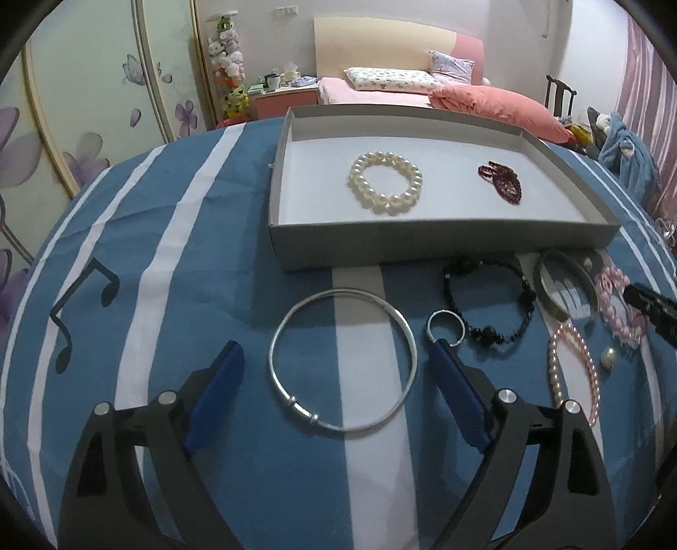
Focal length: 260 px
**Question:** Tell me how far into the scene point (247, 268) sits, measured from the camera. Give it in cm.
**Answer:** Looks like 15.0 cm.

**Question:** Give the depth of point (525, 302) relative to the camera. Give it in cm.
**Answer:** About 13.1 cm.

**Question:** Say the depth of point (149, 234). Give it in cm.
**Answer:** The depth is 17.3 cm.

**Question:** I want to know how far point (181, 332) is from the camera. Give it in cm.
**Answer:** Roughly 12.3 cm from the viewpoint.

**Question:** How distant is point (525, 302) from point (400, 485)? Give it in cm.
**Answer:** They're about 12.6 cm apart.

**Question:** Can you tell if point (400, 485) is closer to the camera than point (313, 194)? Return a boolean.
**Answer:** True

